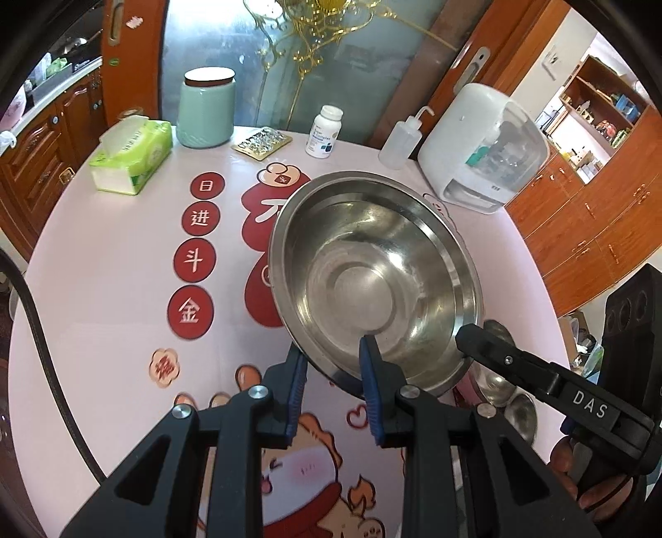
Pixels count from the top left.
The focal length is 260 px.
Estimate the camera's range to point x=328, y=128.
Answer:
15.7 in
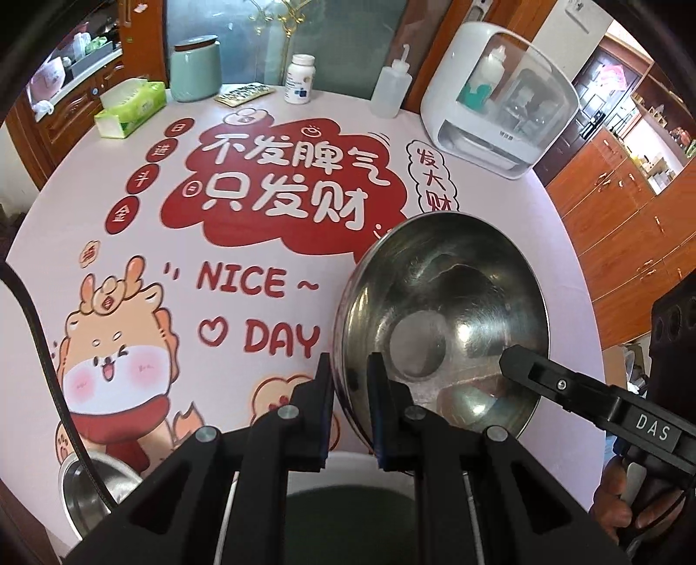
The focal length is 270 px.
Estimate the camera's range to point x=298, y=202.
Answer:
12.3 in
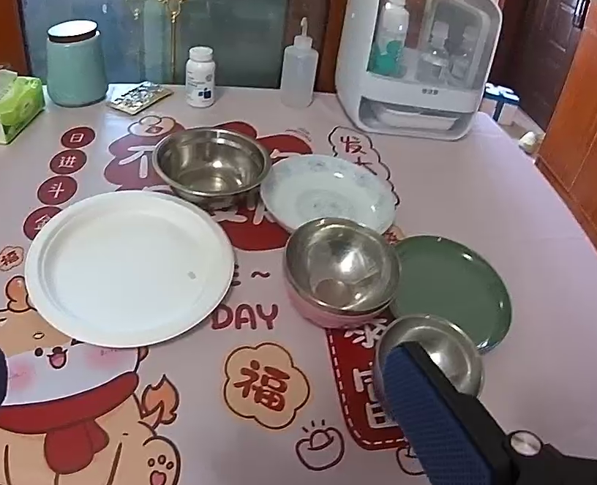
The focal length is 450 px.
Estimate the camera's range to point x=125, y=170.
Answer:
23.5 in
